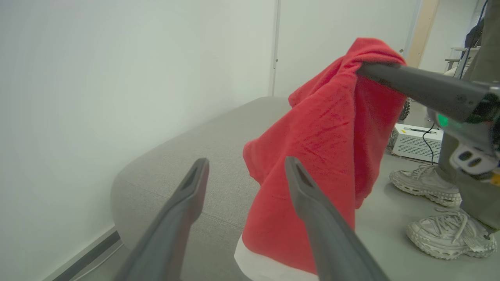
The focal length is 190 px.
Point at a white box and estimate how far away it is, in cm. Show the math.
Pixel: (416, 142)
Edges: (411, 158), (418, 127)
Span in pixels = sqrt((418 - 411)**2 + (158 - 127)**2) = 32 px
Real span ~ 20.0 cm
Depth = focal length * real span / span in pixels = 190 * 20.0 / 32 = 118.8 cm
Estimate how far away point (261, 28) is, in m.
1.370
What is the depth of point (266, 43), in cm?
148.6
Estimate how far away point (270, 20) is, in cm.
149.2
